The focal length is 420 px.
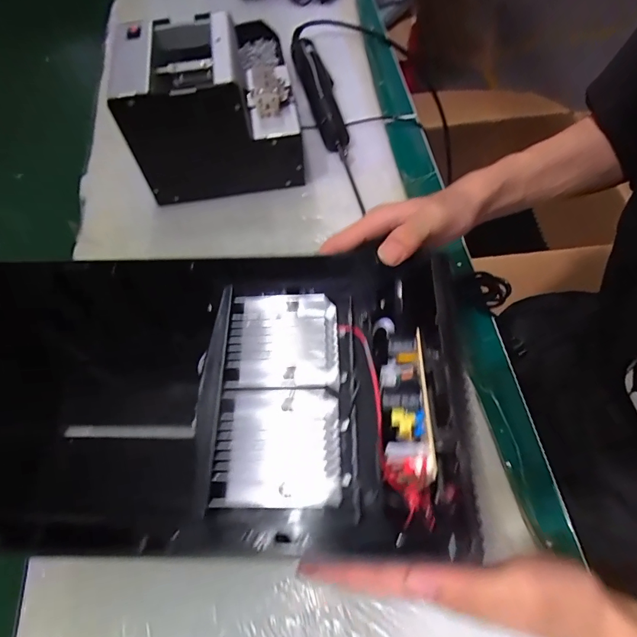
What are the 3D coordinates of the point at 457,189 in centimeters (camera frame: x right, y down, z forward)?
(10.8, -10.0, 33.5)

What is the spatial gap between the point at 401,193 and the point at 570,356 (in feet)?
0.85

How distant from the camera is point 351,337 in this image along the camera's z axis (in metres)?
0.31

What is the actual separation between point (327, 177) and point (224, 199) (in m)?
0.13

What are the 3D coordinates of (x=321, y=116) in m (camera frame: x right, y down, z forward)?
(0.003, -0.245, 0.520)

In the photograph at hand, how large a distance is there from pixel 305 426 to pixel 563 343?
0.30 m

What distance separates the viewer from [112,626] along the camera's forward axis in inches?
12.11

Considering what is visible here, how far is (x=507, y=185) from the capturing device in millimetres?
347

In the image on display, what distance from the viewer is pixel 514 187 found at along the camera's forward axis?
35.2cm

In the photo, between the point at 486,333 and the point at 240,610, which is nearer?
the point at 240,610

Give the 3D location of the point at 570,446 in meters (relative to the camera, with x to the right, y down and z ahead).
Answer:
(0.223, 0.113, 0.381)

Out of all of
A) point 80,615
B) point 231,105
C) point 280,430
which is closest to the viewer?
point 280,430

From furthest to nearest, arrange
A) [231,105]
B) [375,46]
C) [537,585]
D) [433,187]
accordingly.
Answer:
[375,46]
[433,187]
[231,105]
[537,585]

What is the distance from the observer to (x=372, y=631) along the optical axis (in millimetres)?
304

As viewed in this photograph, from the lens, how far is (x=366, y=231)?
0.33 meters

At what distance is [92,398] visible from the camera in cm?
39.3

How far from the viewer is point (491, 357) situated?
0.41 m

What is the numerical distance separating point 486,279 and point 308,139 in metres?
0.28

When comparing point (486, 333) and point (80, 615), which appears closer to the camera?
point (80, 615)

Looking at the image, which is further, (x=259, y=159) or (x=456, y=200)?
(x=259, y=159)

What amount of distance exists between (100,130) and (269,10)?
14.69 inches

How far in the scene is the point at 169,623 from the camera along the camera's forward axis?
0.31 meters

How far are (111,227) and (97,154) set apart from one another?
0.339ft
